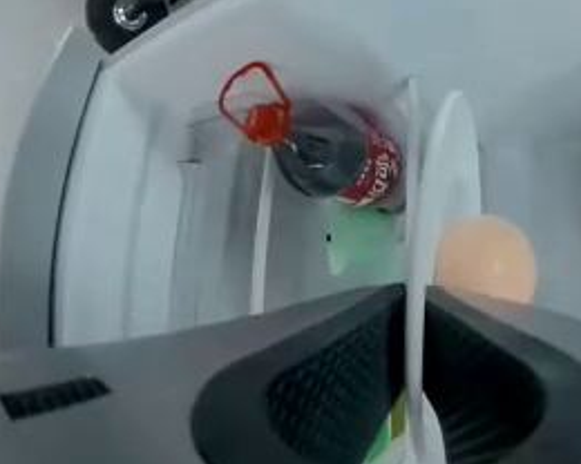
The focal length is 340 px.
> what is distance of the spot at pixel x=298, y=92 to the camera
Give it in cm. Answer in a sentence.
The spot at pixel x=298, y=92 lies at roughly 34.0 cm from the camera.
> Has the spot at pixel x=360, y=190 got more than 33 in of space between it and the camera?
no
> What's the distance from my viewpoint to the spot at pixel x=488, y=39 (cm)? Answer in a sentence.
The spot at pixel x=488, y=39 sits 19.1 cm from the camera.
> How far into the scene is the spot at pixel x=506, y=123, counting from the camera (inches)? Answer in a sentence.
Relative to the camera, the spot at pixel x=506, y=123 sits at a depth of 13.3 in.
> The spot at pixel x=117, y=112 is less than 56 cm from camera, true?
yes
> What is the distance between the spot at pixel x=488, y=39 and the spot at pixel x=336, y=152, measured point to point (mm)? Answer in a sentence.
As the crow flies, the spot at pixel x=488, y=39 to the spot at pixel x=336, y=152 is 182 mm.
